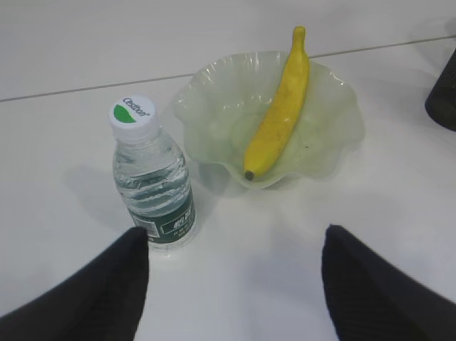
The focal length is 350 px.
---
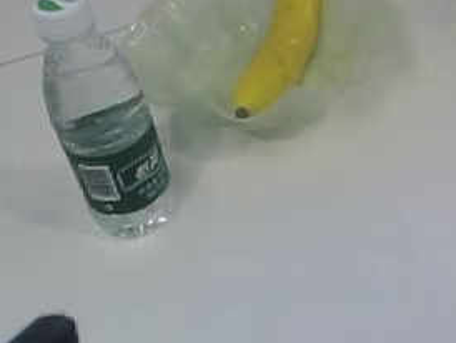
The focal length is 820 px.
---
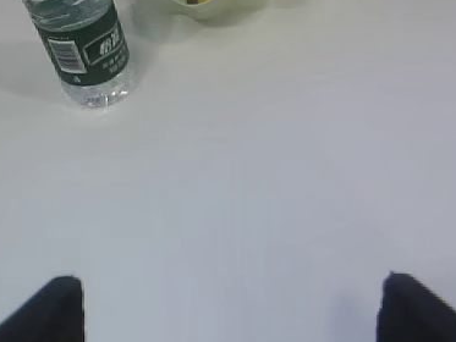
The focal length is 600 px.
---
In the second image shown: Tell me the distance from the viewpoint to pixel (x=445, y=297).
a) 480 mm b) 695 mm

a

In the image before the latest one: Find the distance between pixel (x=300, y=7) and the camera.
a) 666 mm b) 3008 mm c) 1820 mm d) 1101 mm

a

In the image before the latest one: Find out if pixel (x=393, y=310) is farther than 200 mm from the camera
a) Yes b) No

a

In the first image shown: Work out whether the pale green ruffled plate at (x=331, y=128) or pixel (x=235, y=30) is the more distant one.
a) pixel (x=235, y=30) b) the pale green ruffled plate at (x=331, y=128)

a

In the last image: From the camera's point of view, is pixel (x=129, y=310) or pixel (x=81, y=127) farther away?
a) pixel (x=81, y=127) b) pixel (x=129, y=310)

a

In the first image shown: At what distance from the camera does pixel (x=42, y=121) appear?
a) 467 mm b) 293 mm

a

